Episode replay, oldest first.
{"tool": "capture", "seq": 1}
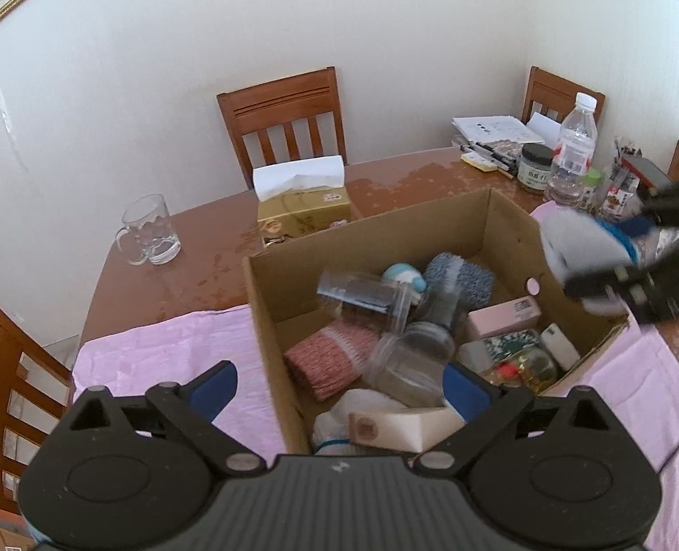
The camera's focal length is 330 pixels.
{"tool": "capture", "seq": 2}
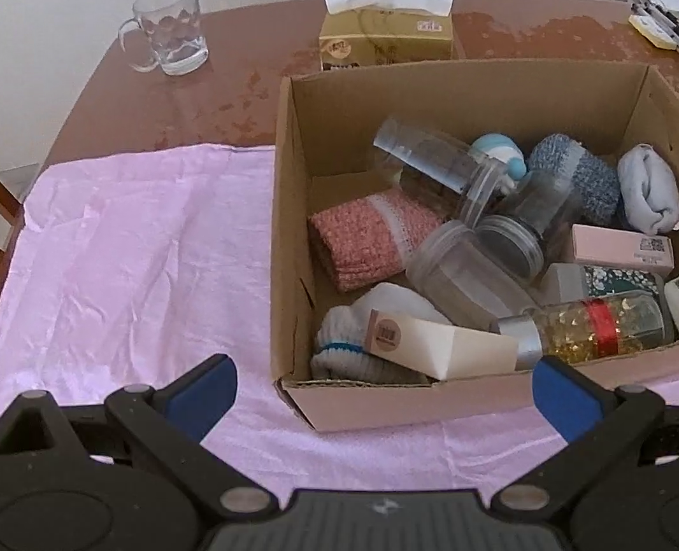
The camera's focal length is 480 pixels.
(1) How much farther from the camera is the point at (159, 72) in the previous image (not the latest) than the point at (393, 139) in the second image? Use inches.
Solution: 17.8
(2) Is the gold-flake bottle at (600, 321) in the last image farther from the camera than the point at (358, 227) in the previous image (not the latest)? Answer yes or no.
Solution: No.
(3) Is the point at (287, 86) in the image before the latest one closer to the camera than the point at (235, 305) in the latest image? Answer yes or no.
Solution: No.
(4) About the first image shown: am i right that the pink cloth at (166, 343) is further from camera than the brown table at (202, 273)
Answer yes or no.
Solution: No.
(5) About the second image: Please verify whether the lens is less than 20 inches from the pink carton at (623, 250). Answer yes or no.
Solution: Yes.
